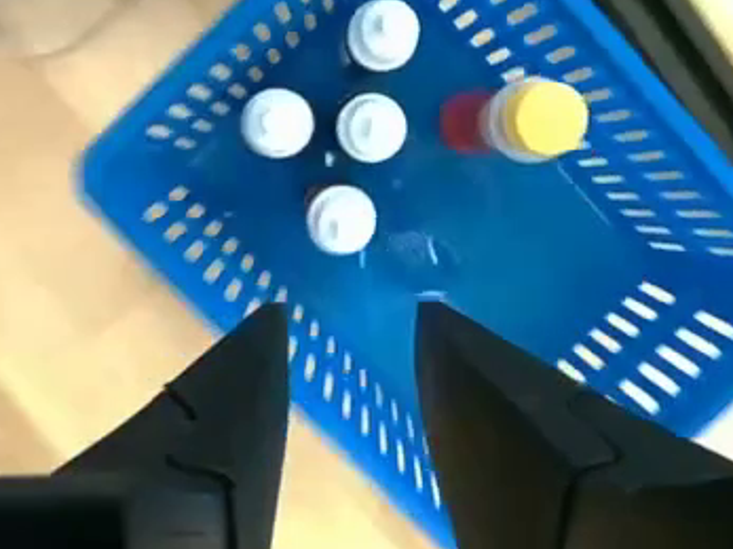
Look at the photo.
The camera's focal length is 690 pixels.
By how much, and which way, is the blue bin @ (685, 303) off to the side of the gripper? No need to be exact.
=> Right 10 cm
How much does the wrist need to advance for the fingertips to be even with the blue bin @ (685, 303)? No need to be exact.
=> 9 cm
